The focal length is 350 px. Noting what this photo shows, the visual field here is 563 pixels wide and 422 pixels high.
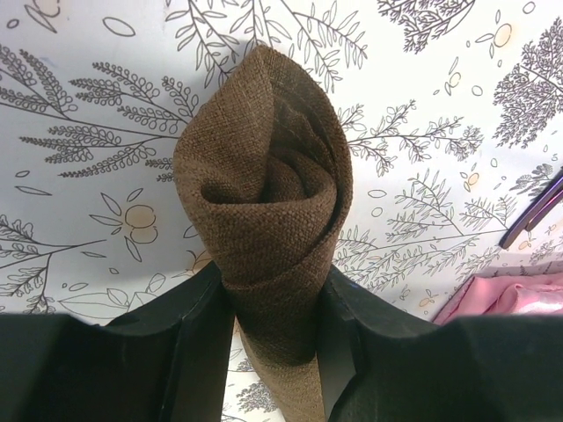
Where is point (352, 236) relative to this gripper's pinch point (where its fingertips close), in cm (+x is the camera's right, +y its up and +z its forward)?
(4.1, 0.7, 2.5)

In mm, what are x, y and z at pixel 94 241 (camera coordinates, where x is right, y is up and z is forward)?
(-65, -10, 124)

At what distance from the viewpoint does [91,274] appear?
130 mm

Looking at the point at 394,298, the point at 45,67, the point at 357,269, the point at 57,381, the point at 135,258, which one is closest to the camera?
the point at 57,381

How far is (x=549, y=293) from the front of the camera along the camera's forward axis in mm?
240

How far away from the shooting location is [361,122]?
13.9 cm

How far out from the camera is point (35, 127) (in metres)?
0.10

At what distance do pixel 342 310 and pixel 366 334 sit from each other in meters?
0.02

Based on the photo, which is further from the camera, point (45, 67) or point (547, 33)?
point (547, 33)

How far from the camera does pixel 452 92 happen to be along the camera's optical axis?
5.87 inches

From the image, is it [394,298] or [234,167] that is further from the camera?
[394,298]

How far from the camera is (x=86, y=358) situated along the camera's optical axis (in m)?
0.04

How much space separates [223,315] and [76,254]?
59 mm

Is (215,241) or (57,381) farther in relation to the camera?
(215,241)

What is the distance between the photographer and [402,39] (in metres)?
0.13

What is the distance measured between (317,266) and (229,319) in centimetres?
4.0

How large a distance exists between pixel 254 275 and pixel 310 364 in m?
0.05

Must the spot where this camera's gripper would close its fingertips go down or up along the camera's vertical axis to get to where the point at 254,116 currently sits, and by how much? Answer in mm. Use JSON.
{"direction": "up", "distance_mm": 47}

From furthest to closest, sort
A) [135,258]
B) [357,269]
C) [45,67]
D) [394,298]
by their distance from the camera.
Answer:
[394,298] > [357,269] > [135,258] > [45,67]

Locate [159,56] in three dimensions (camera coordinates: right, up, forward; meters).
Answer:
(-0.034, 0.046, 0.100)

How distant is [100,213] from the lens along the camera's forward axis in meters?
0.12

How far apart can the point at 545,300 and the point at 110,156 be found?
0.28 metres

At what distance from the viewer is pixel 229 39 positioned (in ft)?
0.34

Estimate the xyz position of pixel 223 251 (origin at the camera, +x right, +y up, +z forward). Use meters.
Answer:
(-0.015, -0.010, 0.098)

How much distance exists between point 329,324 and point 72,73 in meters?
0.10

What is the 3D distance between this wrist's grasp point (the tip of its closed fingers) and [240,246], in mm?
55

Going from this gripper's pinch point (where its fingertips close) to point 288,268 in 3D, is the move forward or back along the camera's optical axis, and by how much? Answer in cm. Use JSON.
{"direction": "back", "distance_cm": 4.9}
